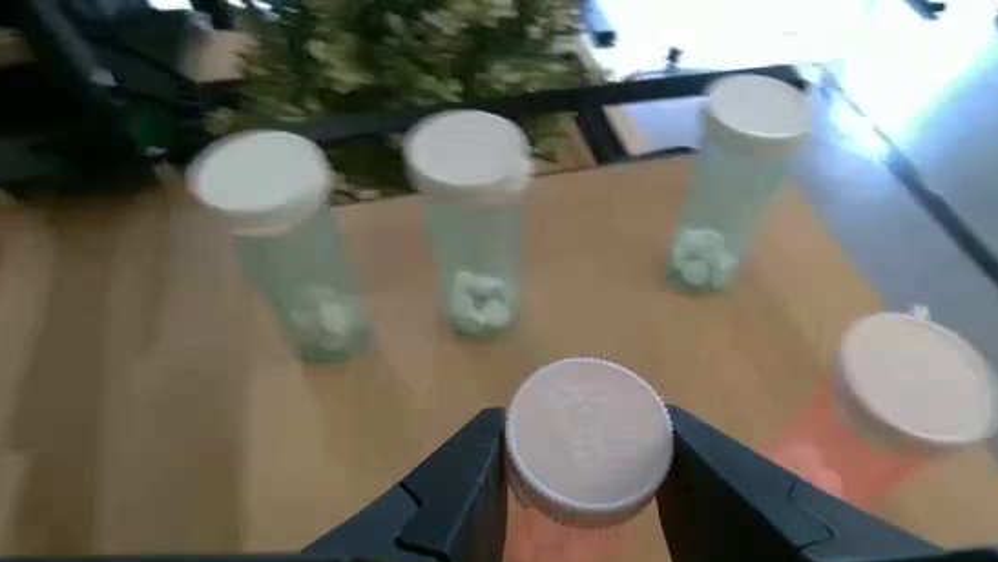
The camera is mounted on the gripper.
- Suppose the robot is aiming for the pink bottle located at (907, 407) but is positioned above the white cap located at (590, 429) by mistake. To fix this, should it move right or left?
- right
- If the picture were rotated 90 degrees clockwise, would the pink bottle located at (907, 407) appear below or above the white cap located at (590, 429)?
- below
